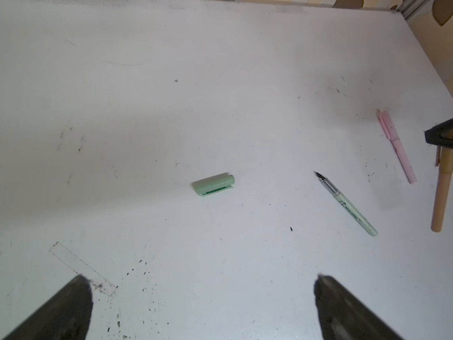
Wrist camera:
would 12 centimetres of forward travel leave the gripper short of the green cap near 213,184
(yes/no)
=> yes
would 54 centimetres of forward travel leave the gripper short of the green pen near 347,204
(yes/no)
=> no
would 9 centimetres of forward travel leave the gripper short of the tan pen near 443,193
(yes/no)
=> yes
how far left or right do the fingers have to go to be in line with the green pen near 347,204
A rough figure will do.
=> 23 centimetres right
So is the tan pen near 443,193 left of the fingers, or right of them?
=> right
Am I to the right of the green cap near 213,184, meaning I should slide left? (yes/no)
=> no
